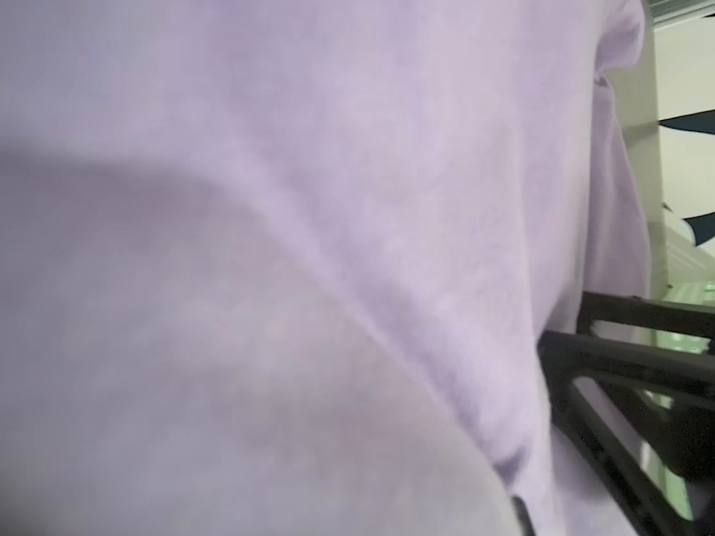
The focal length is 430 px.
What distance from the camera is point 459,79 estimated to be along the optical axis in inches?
2.84

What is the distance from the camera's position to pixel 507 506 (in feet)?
0.241

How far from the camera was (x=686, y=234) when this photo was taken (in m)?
0.544

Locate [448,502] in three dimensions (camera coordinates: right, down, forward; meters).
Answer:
(0.015, 0.036, 0.069)

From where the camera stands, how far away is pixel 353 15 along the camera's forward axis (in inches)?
2.27

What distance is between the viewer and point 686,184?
0.541m

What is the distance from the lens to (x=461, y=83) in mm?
73

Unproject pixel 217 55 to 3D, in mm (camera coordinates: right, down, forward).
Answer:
(-14, -21, 51)

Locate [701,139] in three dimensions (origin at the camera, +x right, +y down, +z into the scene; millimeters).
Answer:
(493, -177, 525)

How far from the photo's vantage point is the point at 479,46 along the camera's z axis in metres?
0.076

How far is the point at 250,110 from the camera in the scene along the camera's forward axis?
53 mm

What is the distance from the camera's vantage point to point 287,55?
54 mm
